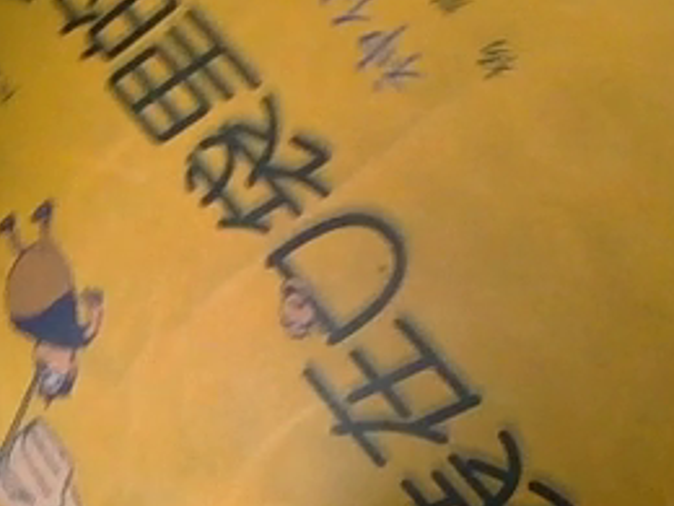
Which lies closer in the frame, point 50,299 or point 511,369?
point 511,369

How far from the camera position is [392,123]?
0.351 ft

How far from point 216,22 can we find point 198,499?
0.054 metres

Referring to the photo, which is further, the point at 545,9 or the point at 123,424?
the point at 123,424

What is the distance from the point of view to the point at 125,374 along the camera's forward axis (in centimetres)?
12.2

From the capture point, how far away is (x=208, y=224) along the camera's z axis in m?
0.117

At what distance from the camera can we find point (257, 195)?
0.114 m

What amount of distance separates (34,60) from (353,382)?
0.059m

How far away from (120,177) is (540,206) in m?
0.051

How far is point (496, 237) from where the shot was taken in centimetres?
10.2

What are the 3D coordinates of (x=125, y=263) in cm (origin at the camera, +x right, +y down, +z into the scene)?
(-2.5, 0.1, 12.3)

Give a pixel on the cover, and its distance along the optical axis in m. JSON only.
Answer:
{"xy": [369, 105], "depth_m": 0.108}

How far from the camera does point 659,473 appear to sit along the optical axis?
9.6cm

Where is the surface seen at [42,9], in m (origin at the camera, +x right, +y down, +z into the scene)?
(-0.037, -0.031, 0.130)

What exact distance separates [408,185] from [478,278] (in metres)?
0.012

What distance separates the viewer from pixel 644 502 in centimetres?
9.6

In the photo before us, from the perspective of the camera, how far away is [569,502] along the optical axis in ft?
0.325
